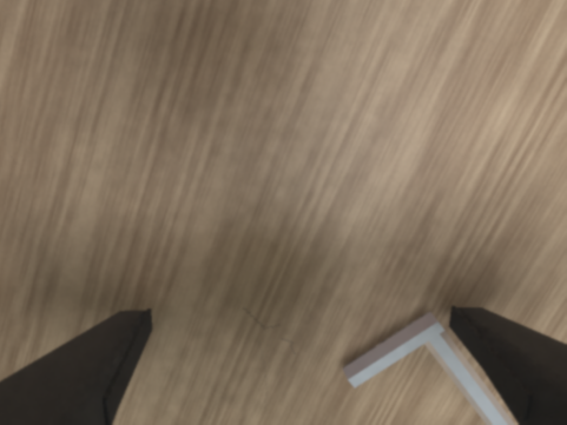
How far left/right must the TCP travel to sit in line with the hex key at (441, 352)?
0.034 meters right, approximately.
